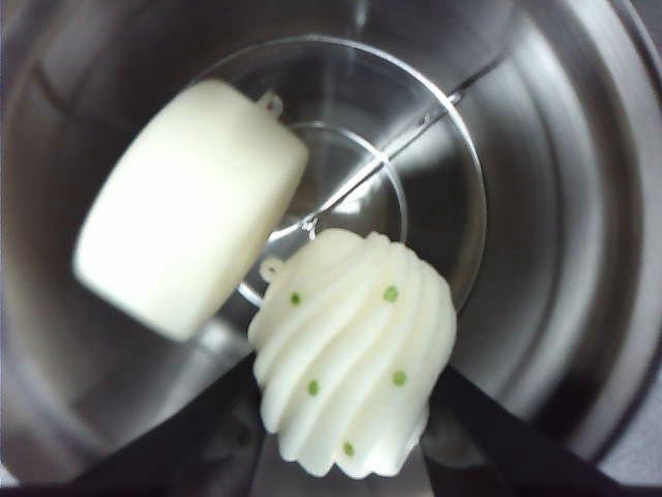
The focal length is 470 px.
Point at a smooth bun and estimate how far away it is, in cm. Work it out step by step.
Pixel: (185, 249)
Opposite edges: (125, 312), (253, 101)
Size in pixels = sqrt((253 - 125)^2 + (312 - 101)^2) = 247 px
Actual size ≈ 5.7 cm
Depth = focal length * actual size / size in pixels = 470 * 5.7 / 247 = 10.8 cm
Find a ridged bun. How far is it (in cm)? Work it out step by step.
Pixel: (352, 358)
Opposite edges: (304, 469), (386, 238)
Size in pixels = sqrt((386 - 304)^2 + (469 - 238)^2) = 245 px
Actual size ≈ 5.3 cm
Depth = focal length * actual size / size in pixels = 470 * 5.3 / 245 = 10.2 cm
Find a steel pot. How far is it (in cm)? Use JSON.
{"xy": [579, 206], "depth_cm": 12.0}
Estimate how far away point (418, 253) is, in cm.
18.3
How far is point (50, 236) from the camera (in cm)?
12.1
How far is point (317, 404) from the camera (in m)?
0.096
